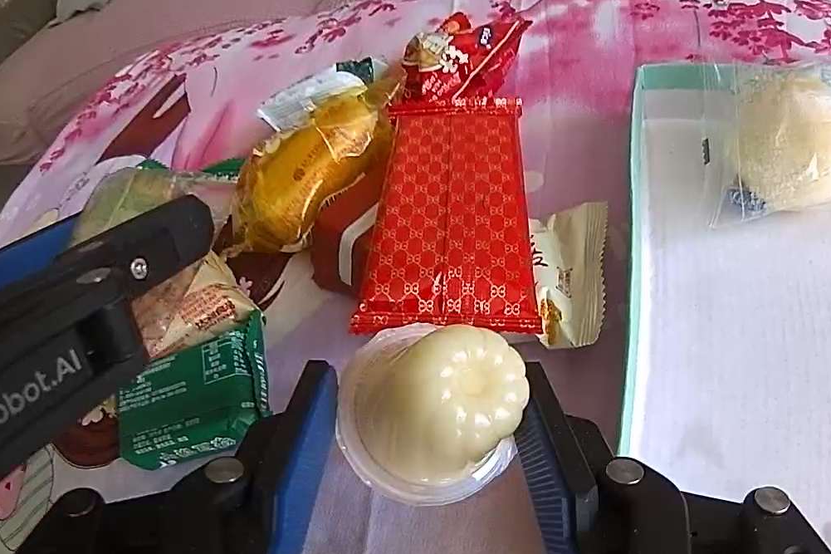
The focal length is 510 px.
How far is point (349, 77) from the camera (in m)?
0.26
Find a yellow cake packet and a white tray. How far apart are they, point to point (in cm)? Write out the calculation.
Yellow cake packet: at (310, 178), depth ≈ 21.8 cm
White tray: at (824, 360), depth ≈ 13.4 cm
Gap across the image ≈ 20.2 cm
Depth gap = 21.8 - 13.4 = 8.4 cm
Total distance = √(gap across the image² + depth gap²) = √(20.2² + 8.4²) = 21.9 cm
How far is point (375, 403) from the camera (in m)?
0.10
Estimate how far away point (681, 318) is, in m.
0.17
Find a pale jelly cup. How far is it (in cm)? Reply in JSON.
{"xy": [438, 414], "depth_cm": 9.4}
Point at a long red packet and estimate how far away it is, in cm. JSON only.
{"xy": [451, 219], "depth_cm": 18.1}
